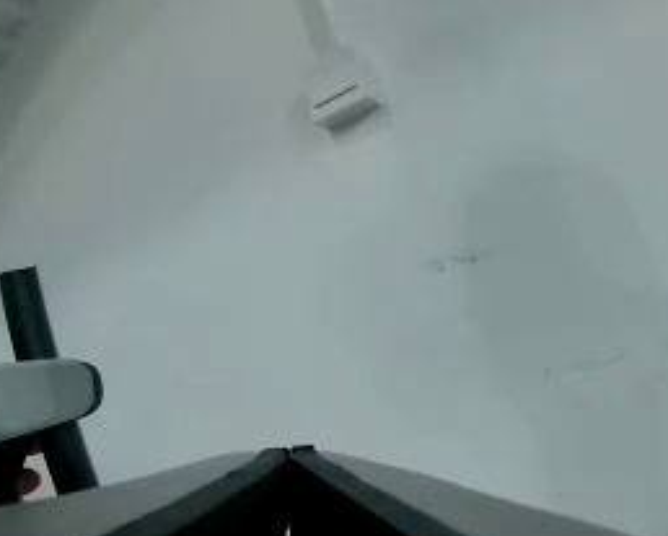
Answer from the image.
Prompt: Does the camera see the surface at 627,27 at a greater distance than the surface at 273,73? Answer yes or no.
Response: No

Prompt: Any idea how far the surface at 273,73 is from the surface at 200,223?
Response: Approx. 299 mm

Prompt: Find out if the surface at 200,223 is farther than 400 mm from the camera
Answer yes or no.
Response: Yes

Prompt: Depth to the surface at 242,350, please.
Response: Approx. 647 mm

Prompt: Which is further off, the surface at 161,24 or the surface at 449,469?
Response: The surface at 161,24

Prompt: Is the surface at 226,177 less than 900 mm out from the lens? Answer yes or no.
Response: Yes

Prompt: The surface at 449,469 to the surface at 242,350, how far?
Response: Approx. 372 mm

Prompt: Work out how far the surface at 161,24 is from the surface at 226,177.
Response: Approx. 457 mm

